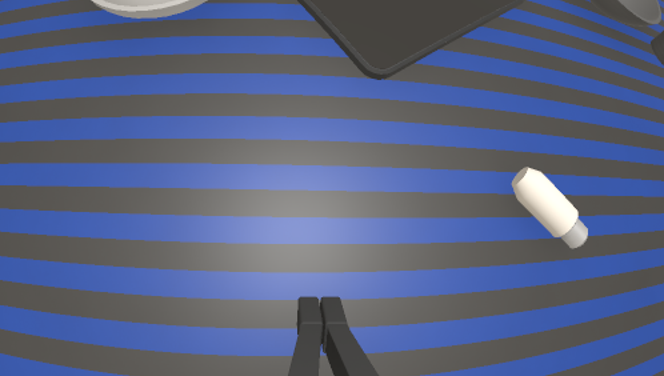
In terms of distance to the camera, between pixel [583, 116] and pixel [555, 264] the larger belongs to pixel [583, 116].
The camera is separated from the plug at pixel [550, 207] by 17 cm.
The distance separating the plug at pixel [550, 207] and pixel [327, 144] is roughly 11 cm.
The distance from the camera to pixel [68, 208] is 15 cm.
